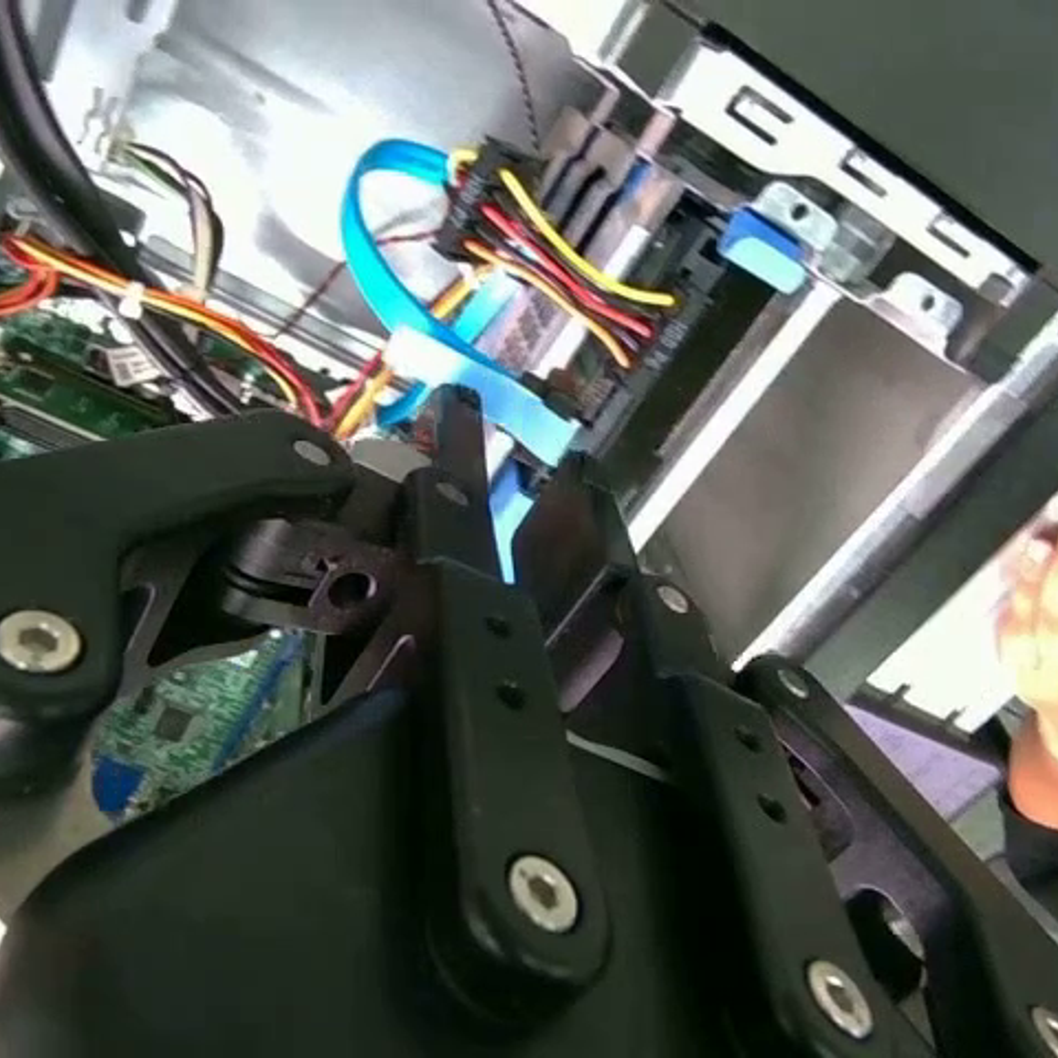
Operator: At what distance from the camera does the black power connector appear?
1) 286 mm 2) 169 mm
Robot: 2
